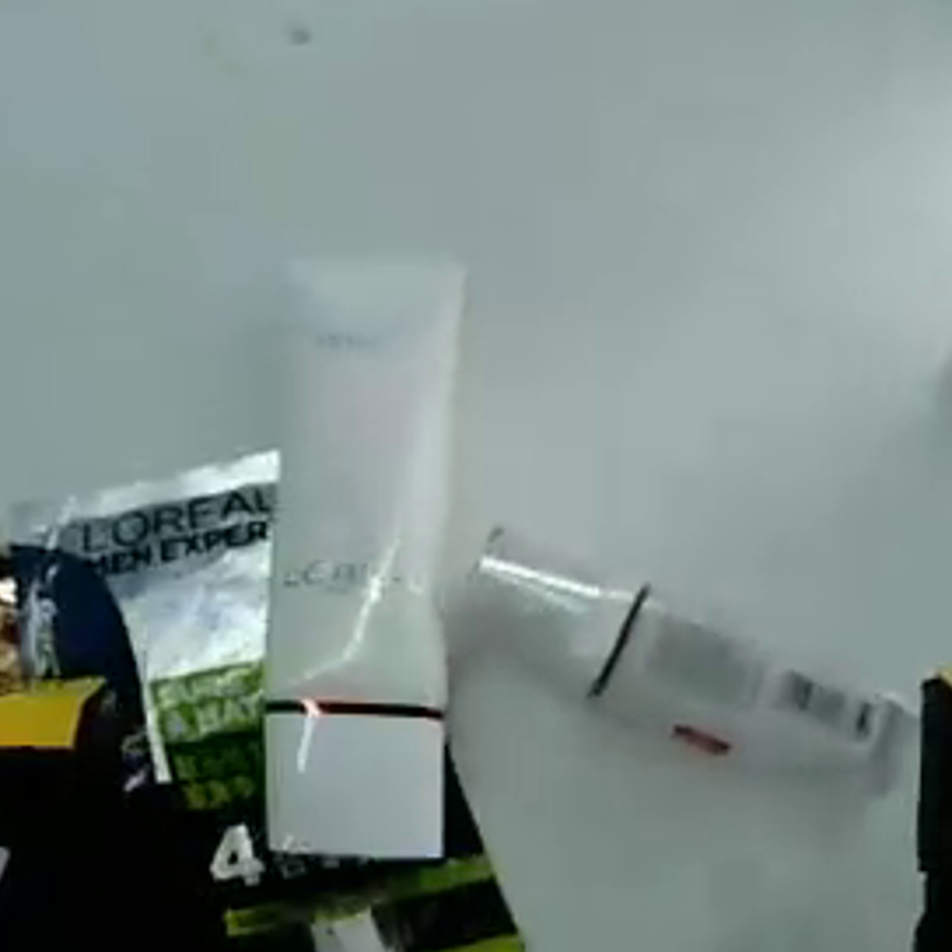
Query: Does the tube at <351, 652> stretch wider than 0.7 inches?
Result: yes
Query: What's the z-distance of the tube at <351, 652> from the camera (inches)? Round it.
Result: 6 inches from the camera.
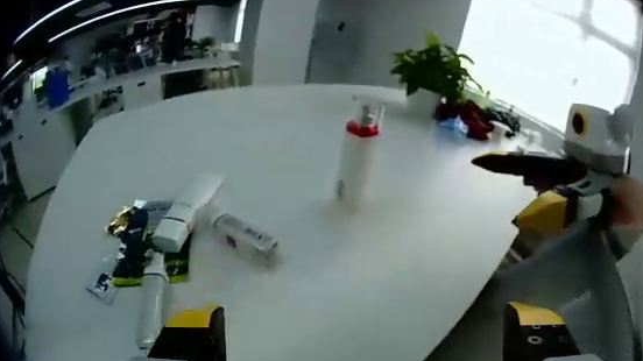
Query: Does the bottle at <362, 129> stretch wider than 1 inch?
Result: yes
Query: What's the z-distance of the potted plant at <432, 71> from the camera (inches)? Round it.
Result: 34 inches from the camera.
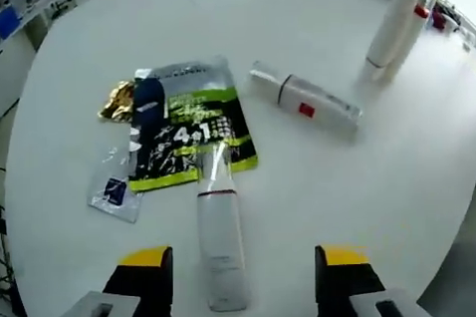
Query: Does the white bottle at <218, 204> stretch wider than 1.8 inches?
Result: no
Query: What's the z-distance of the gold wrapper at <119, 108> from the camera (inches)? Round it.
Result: 8 inches from the camera.
